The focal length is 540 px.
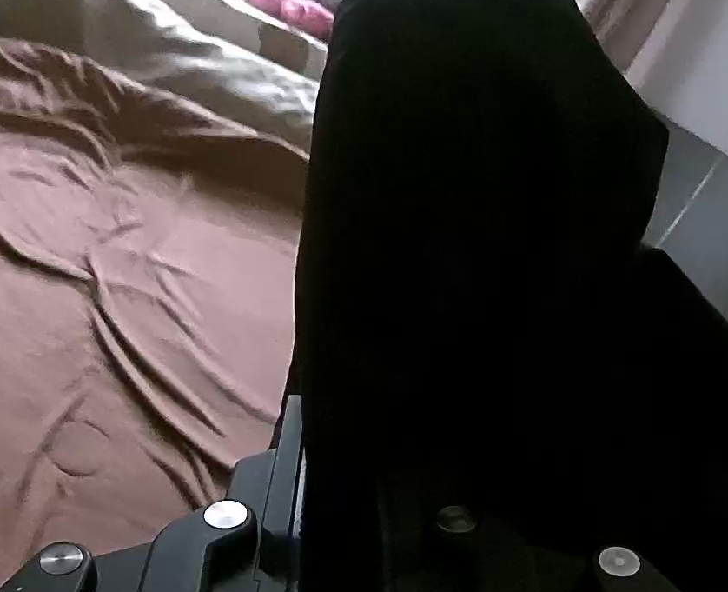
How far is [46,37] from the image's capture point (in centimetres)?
84.6

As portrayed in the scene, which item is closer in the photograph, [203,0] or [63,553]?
[63,553]

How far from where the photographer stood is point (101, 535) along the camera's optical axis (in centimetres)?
32.5

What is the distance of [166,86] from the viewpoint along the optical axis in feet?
3.359

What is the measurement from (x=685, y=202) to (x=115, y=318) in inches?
72.23

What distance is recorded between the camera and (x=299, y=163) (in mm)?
980

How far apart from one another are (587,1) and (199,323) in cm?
184.3

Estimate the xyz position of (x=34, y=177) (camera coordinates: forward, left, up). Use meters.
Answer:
(0.620, 0.454, 0.159)

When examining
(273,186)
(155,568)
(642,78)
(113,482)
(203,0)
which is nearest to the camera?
(155,568)

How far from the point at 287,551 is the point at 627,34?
7.416 feet

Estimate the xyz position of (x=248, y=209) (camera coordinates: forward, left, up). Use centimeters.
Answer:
(89.0, 19.8, 14.8)

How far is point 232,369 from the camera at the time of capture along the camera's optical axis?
1.824 feet

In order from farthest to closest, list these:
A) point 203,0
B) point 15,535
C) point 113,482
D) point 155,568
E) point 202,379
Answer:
point 203,0 > point 202,379 > point 113,482 > point 15,535 > point 155,568

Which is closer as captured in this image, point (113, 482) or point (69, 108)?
point (113, 482)

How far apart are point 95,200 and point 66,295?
0.741 feet

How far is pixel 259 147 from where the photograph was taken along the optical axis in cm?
93.7

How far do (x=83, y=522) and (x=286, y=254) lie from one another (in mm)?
580

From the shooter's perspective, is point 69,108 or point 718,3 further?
point 718,3

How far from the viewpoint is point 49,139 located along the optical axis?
70.2 centimetres

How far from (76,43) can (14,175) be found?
0.487 m

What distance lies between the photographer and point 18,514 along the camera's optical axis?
0.288 metres

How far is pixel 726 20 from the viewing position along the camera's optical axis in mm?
1519

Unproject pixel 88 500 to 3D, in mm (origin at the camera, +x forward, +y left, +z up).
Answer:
(342, 205, -157)
